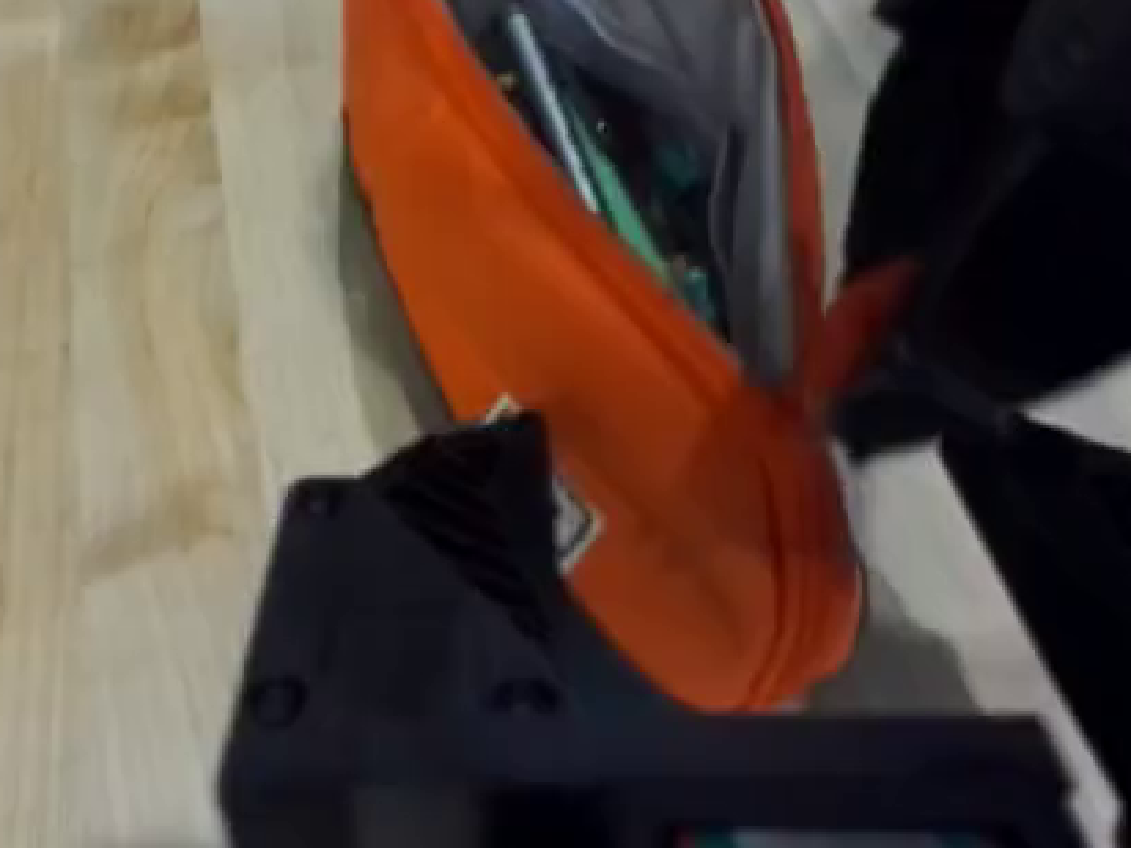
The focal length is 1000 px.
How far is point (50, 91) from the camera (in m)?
0.328
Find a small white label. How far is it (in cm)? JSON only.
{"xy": [588, 528], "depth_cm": 21.0}
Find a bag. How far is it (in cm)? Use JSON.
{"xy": [709, 561], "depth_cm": 19.0}
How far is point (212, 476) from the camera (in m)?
0.264
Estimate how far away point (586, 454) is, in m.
0.203
